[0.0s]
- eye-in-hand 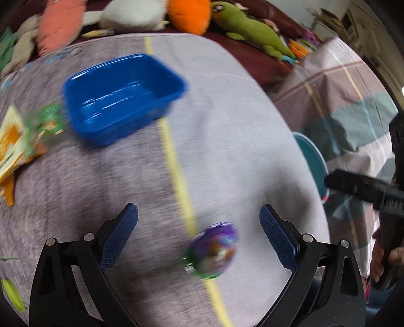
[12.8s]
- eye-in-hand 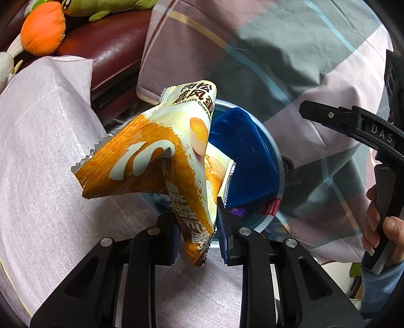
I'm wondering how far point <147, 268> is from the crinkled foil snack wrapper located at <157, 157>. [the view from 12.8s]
46mm
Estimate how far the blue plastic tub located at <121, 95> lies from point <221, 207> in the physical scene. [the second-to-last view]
221mm
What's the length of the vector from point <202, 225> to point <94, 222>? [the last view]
95mm
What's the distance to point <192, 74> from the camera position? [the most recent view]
289mm
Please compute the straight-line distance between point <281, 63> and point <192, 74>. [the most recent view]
183mm
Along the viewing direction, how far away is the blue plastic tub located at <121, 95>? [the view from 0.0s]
207mm
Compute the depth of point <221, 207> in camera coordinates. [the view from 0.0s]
176mm
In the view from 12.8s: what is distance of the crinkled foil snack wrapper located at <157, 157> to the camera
60mm
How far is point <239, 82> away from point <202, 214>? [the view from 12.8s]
270mm
